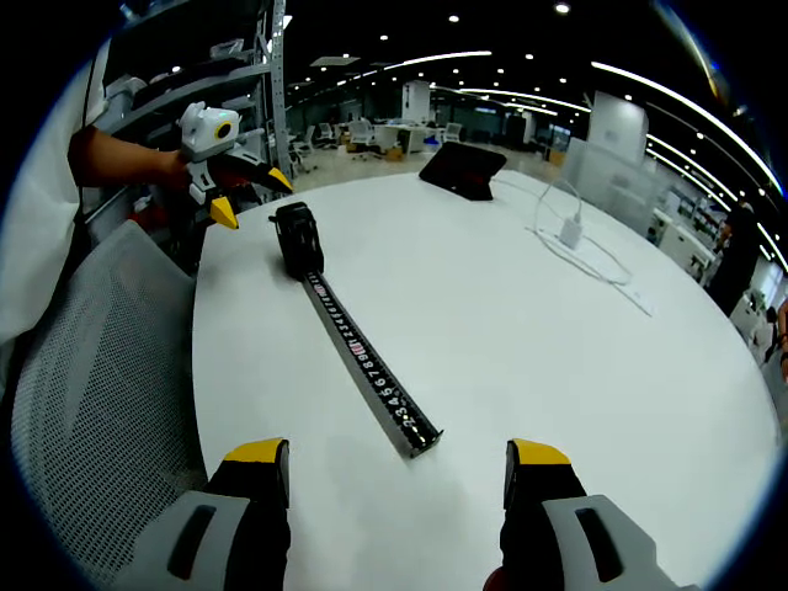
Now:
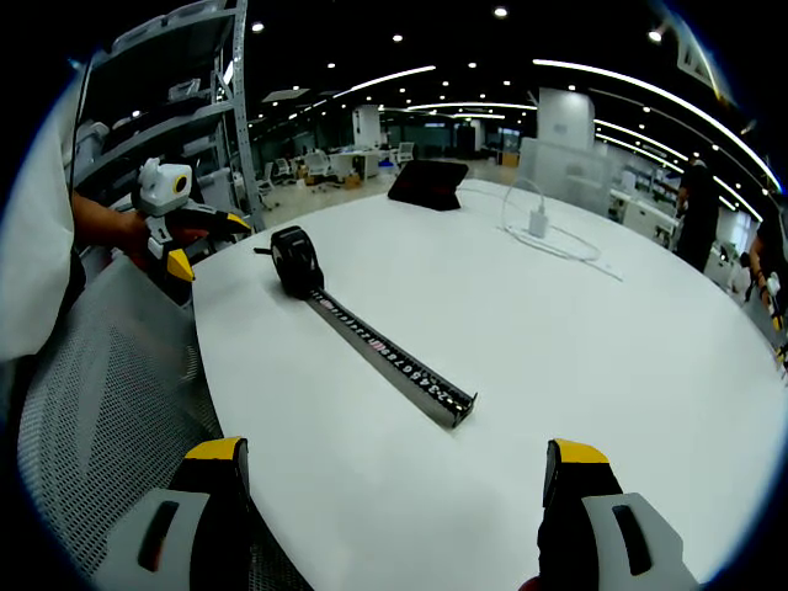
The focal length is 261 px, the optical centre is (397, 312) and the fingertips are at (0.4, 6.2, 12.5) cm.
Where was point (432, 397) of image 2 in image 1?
[396, 421]
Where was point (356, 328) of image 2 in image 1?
[341, 323]
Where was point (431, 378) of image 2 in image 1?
[402, 399]
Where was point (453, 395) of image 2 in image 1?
[420, 424]
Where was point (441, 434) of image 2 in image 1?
[398, 461]
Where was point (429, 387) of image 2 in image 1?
[396, 408]
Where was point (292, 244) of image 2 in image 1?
[293, 222]
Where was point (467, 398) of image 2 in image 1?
[433, 431]
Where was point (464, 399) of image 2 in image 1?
[430, 432]
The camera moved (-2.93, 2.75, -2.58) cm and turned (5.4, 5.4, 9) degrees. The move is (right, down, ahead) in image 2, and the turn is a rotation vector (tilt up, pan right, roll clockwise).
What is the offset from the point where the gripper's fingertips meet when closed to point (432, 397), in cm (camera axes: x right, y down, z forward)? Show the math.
Same point in image 1: (396, 421)
Lens distortion: small
Without the rotation = (396, 421) rotated by (-5.4, -5.4, -9) degrees = (391, 452)
Shift in y = 452 - 397 = 55 px
Pixels from centre = 452 - 312 = 140 px
Depth = (focal length * move down - pixels from centre * move ahead) / shift = (261 * 2.75 - 140 * (-2.58)) / 55 = (717.75 - (-361.2)) / 55 = 1078.95 / 55 = 19.6 cm
Right of the camera ~ 2.8 cm
Down from the camera ~ 6.6 cm
Offset = (right, down, depth) - fingertips = (2.8, 6.6, 19.6) - (0.4, 6.2, 12.5) = (2.4, 0.4, 7.1) cm
Between the fingers? no
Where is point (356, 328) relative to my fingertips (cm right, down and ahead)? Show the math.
Same point in image 1: (341, 323)
Lens distortion: small
Without the rotation = (341, 323) rotated by (-5.4, -5.4, -9) degrees = (319, 359)
Shift in x = 319 - 356 = -37 px
Pixels from centre = 319 - 397 = -78 px
Depth = (focal length * move right - pixels from centre * move ahead) / shift = (261 * (-2.93) - (-78) * (-2.58)) / (-37) = (-764.73 - 201.24) / (-37) = -965.97 / (-37) = 26.1 cm
Right of the camera = (x - centre x) * depth / focal length = (356 - 397) * 26.1 / 261 = -4.1 cm
Down from the camera = (y - centre y) * depth / focal length = (328 - 312) * 26.1 / 261 = 1.6 cm
Offset = (right, down, depth) - fingertips = (-4.1, 1.6, 26.1) - (0.4, 6.2, 12.5) = (-4.5, -4.6, 13.6) cm
Between the fingers? no
